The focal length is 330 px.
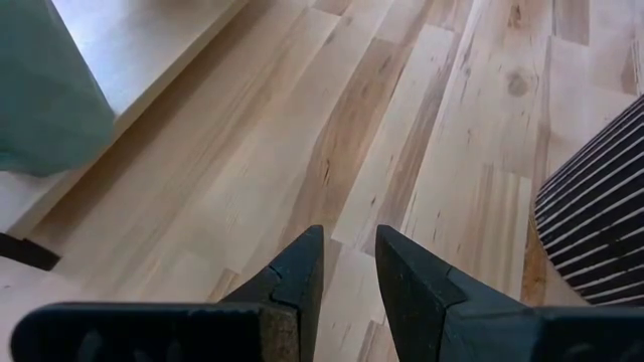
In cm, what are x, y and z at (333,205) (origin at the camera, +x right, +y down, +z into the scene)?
(0.7, 1.6, 24.5)

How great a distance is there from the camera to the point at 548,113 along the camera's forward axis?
0.996ft

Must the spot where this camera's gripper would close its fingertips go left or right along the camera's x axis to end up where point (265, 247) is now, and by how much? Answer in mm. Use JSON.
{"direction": "left", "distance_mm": 51}

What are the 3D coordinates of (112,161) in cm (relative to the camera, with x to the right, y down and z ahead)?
(-16.7, -1.8, 25.5)

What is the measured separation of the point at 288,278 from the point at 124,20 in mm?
306

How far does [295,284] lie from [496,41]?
1.285ft

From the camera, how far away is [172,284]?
211 millimetres

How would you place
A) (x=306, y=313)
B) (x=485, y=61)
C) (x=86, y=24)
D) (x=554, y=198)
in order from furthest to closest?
(x=485, y=61)
(x=86, y=24)
(x=554, y=198)
(x=306, y=313)

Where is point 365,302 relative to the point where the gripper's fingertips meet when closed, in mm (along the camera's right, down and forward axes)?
(17, 57, 102)

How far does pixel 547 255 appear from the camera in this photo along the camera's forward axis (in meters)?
0.231

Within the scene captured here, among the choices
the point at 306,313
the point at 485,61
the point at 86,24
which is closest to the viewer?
the point at 306,313

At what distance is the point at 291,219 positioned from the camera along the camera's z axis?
0.781ft

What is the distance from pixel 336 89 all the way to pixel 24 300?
0.908 ft

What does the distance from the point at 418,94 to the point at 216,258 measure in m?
0.229

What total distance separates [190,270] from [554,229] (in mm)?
249

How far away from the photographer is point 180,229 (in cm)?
23.0

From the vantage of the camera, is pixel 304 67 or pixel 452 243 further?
pixel 304 67

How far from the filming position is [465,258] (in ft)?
0.750

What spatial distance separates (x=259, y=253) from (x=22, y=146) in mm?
143

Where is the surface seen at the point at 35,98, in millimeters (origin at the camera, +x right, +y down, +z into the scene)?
(-142, -42, 158)

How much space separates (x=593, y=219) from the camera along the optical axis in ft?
0.626

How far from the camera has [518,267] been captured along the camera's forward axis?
0.227m

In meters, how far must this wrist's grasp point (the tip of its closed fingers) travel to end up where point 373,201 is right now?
0.142

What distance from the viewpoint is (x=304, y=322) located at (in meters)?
0.062

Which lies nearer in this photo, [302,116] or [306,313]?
[306,313]

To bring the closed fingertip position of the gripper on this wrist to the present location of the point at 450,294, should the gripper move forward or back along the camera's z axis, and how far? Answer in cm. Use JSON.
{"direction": "back", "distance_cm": 4.7}

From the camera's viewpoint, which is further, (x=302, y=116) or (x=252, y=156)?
(x=302, y=116)
